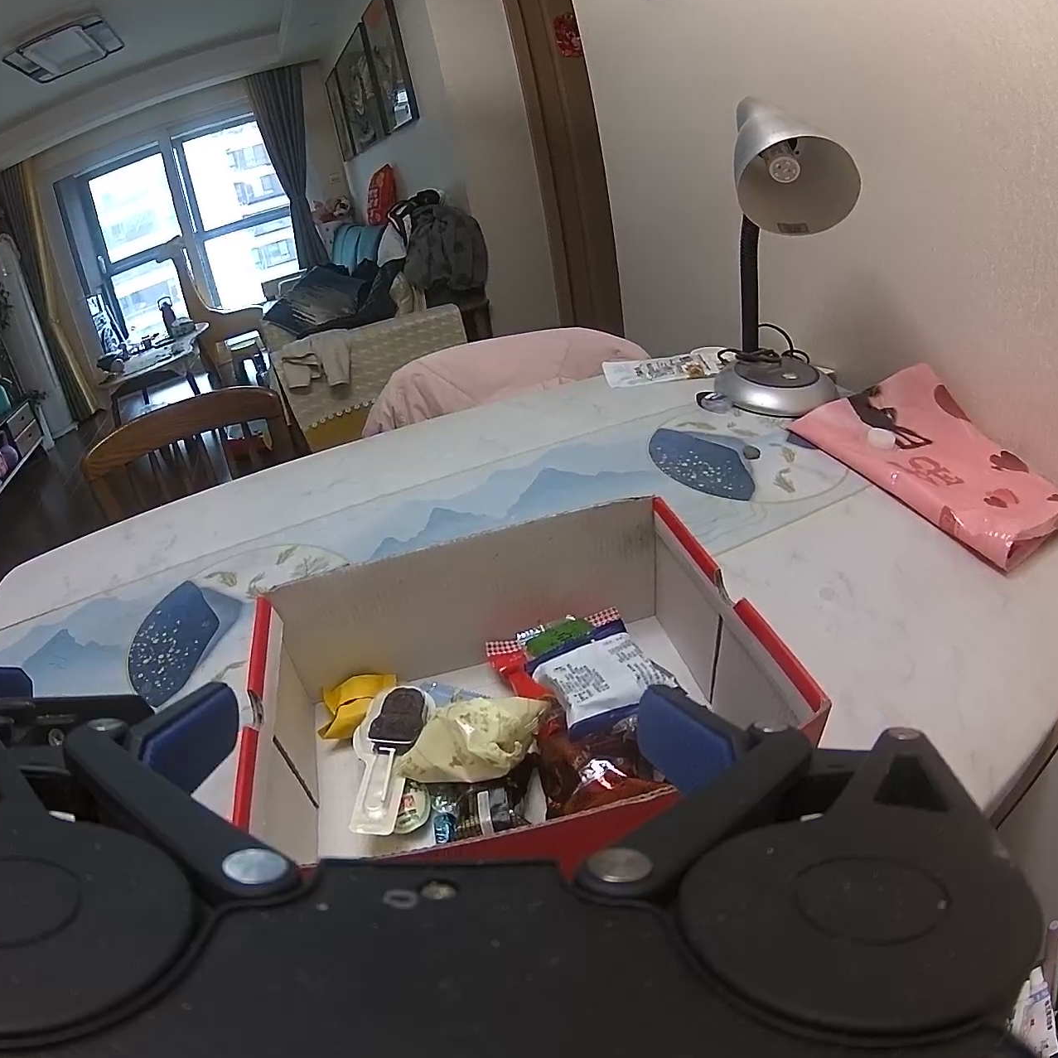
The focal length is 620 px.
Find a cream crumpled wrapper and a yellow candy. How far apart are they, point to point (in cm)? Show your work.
Cream crumpled wrapper: pixel (475, 728), depth ≈ 32.9 cm
Yellow candy: pixel (355, 697), depth ≈ 41.6 cm
Difference in the image plane ≈ 7.9 cm
Depth difference = 41.6 - 32.9 = 8.7 cm
Total distance = sqrt(difference in the image plane^2 + depth difference^2) = sqrt(7.9^2 + 8.7^2) = 11.8 cm
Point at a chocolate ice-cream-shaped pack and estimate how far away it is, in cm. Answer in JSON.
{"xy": [399, 717], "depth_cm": 38.6}
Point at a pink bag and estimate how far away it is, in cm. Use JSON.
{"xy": [941, 469], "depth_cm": 51.0}
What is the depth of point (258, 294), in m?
4.61
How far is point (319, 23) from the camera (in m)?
2.73
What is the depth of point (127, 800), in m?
0.07
